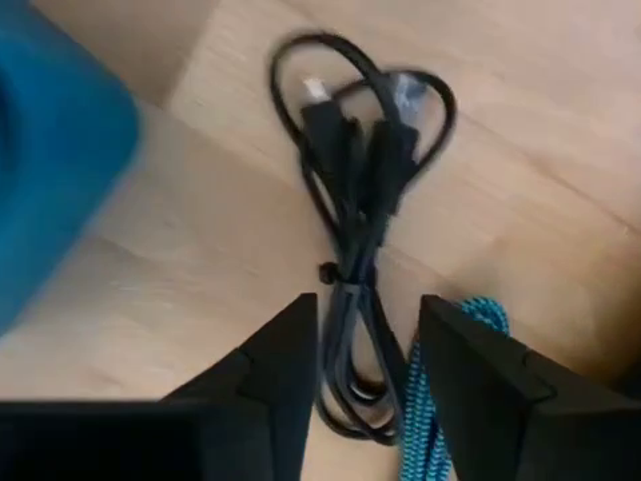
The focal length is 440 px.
Looking at the image, how far left or right of the fingertips is the teal bin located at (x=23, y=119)?
[A] 6.2 cm right
[B] 6.2 cm left
=> [B]
Does the robot need to move its hand up or down, as its camera sees things, to point at the teal bin?
[A] up
[B] down
=> [A]
